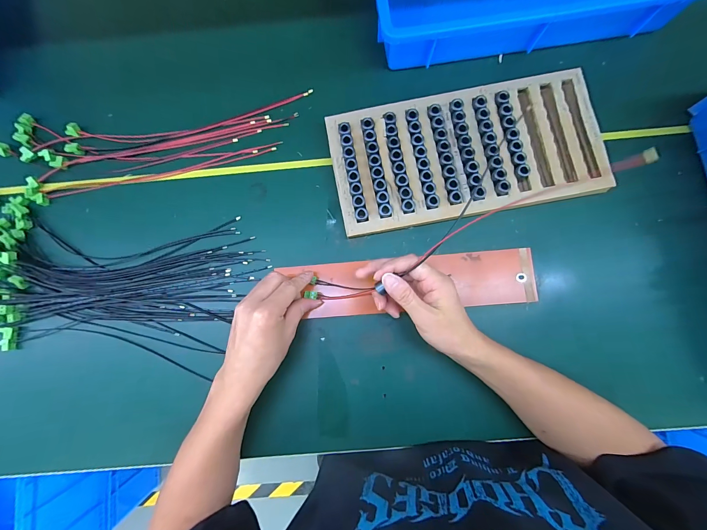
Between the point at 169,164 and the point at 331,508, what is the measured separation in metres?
0.49

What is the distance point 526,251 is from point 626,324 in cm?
16.3

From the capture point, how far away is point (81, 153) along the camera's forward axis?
44.5 centimetres

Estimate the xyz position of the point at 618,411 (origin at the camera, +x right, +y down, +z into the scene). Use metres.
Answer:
(0.280, 0.155, 0.322)

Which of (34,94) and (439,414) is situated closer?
(439,414)

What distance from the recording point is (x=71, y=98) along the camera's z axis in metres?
0.46

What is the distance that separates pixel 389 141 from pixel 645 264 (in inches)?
14.85

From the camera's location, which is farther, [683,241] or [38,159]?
[38,159]

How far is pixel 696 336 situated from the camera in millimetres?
386

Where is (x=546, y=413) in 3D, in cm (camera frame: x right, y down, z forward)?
(21.1, 16.2, 33.2)

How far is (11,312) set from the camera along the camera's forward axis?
0.41 m

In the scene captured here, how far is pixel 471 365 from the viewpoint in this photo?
346 mm

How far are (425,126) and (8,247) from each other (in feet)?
1.94

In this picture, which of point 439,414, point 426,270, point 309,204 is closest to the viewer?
point 426,270

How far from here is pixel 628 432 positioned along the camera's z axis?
307 mm

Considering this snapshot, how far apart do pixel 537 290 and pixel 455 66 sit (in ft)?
1.12

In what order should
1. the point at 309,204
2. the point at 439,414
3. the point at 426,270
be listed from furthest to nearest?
the point at 309,204, the point at 439,414, the point at 426,270

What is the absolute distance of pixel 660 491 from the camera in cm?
26.6

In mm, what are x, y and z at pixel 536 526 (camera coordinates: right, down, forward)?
(144, 206, 240)

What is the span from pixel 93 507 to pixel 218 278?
852mm

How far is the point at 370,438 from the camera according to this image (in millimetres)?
394

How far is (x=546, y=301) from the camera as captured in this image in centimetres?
40.4

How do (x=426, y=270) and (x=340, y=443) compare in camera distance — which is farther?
(x=340, y=443)
